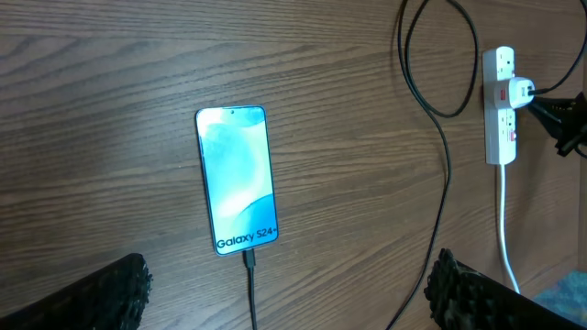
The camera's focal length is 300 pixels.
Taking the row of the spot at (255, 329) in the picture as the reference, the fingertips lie above it.
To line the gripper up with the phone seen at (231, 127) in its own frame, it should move 6.6 centimetres left and 3.1 centimetres down.
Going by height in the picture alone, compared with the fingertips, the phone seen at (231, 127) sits higher.
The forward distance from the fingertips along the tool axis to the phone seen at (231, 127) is 23.1 centimetres.
